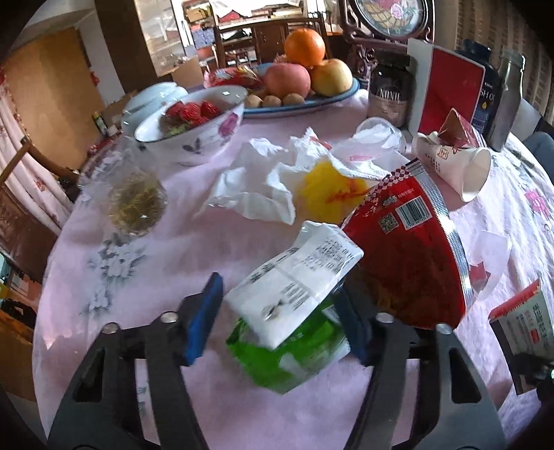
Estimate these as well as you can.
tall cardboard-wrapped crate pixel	Not in frame.
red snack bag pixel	(450, 235)
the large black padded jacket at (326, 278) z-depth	No large black padded jacket in view.
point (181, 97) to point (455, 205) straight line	0.412 m.
